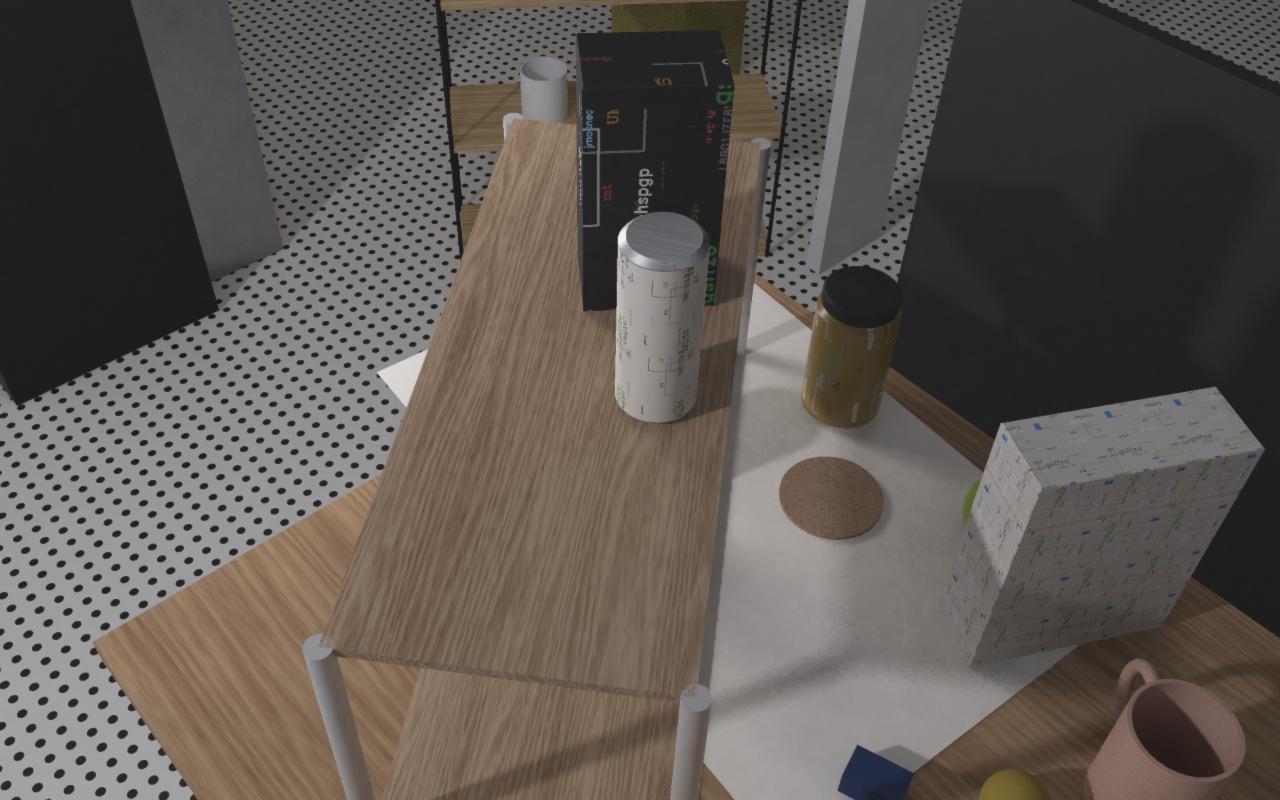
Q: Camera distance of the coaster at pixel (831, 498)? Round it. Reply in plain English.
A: Looks like 42 in.
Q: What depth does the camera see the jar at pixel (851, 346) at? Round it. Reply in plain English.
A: Close to 41 in.
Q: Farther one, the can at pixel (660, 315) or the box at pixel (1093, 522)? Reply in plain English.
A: I think the box.
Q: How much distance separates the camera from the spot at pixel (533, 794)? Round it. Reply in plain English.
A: That's 34 in.
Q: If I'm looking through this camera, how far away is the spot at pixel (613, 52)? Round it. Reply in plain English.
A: Close to 30 in.
